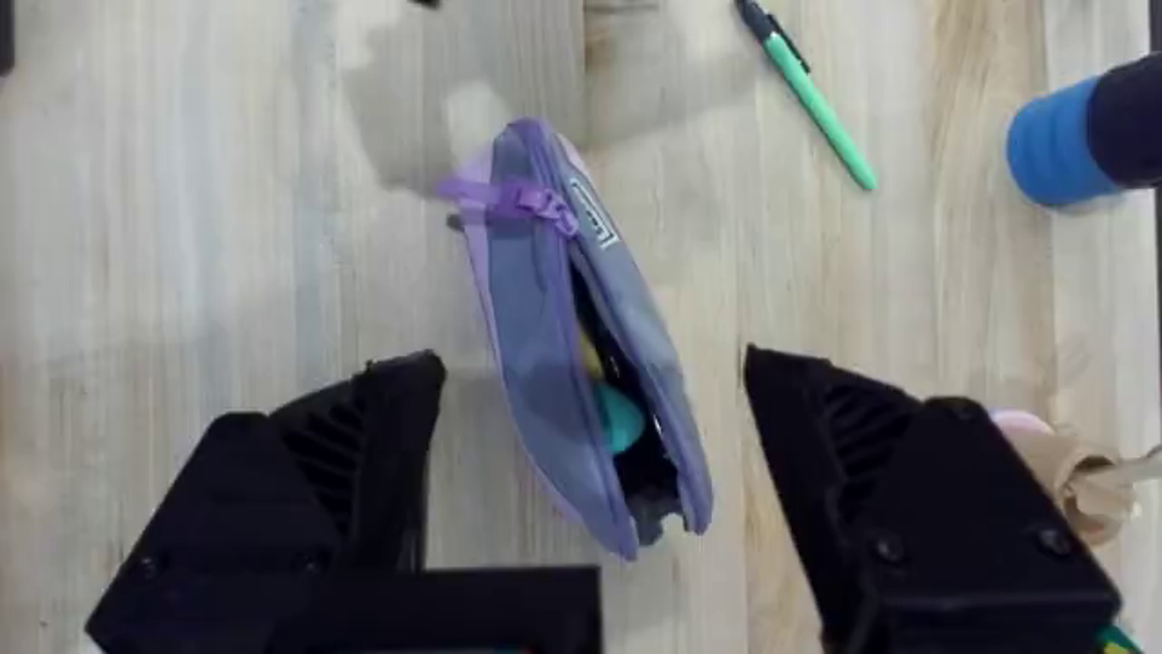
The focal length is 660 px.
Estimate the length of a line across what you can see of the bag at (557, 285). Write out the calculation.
Physical size ≈ 22.4 cm
Edge pixels: (501, 132), (652, 541)
Apparent size = √((652 − 501)² + (541 − 132)²) = 436 px
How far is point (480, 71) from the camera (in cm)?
37.4
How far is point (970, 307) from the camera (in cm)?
43.5
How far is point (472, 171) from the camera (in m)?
0.35
